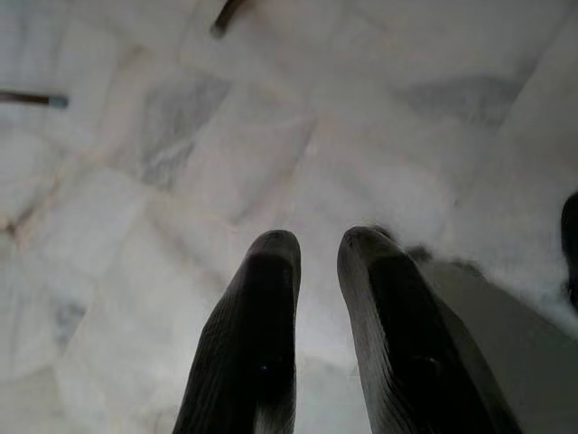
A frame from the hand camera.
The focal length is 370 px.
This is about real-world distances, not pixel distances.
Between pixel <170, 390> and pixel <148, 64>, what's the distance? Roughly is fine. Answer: 69 centimeters
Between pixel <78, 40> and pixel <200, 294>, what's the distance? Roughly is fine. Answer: 64 centimeters
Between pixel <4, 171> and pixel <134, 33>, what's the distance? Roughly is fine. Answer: 45 centimeters
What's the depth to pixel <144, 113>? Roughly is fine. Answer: 78 centimeters
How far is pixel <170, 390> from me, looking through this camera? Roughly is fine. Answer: 75 centimeters
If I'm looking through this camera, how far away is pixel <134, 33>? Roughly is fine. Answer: 80 centimeters
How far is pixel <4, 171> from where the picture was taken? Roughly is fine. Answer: 86 centimeters
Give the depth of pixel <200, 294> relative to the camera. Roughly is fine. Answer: 72 centimeters
